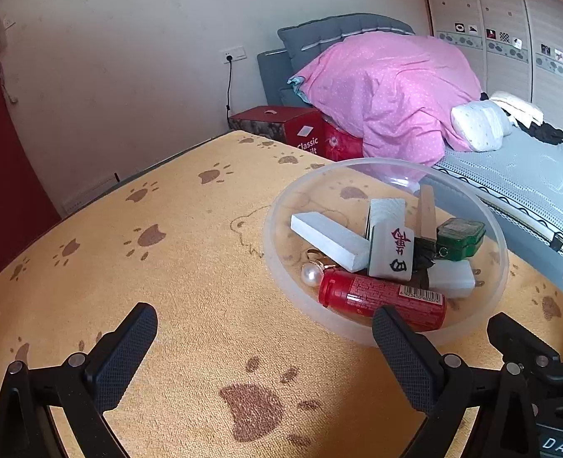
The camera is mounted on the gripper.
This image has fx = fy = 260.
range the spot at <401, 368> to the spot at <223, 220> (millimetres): 253
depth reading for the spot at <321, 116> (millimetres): 1294
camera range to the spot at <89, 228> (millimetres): 330
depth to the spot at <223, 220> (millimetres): 293
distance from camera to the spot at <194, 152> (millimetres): 483
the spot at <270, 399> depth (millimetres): 140
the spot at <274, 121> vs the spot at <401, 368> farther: spot at <274, 121>
